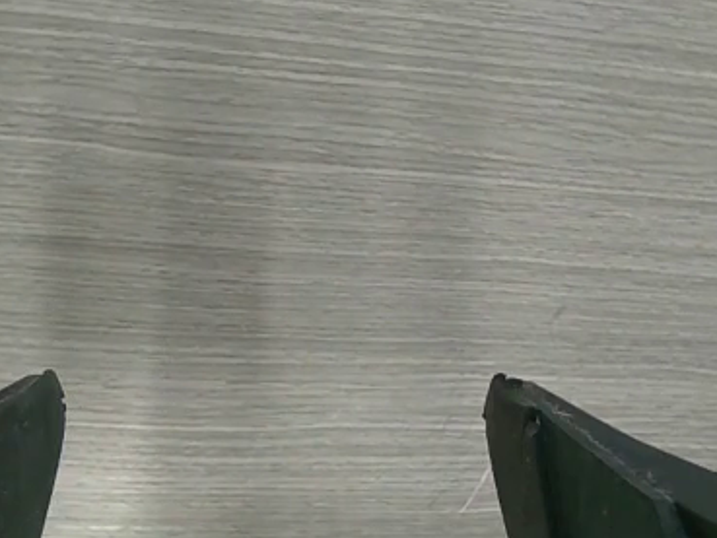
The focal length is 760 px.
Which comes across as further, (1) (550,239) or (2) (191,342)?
(1) (550,239)

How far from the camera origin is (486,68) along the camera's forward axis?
0.30 metres

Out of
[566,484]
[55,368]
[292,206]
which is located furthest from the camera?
[292,206]

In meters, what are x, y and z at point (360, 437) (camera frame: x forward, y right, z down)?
(0.285, 0.000, 0.064)

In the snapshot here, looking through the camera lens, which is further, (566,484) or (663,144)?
(663,144)

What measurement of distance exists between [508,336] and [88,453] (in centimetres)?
16.3

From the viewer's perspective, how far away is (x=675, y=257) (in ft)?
1.04

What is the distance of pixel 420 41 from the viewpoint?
0.29 metres

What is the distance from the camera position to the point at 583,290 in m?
0.31

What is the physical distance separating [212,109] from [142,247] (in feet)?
0.18

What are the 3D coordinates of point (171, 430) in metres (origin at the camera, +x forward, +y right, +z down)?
(0.267, -0.067, 0.058)

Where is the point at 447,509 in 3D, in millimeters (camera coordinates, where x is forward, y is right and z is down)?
(292, 34, 93)

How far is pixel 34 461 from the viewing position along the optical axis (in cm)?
12.6

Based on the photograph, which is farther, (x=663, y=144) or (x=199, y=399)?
(x=663, y=144)

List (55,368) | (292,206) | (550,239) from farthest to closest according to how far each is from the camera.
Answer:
(550,239), (292,206), (55,368)

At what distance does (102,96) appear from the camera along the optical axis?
263mm

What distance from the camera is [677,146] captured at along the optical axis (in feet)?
1.04

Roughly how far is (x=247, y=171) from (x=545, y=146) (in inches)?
4.59

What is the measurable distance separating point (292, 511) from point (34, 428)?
167 mm

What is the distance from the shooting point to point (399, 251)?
0.29 metres

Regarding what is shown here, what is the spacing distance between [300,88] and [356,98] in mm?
21

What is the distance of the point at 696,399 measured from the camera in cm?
32.1
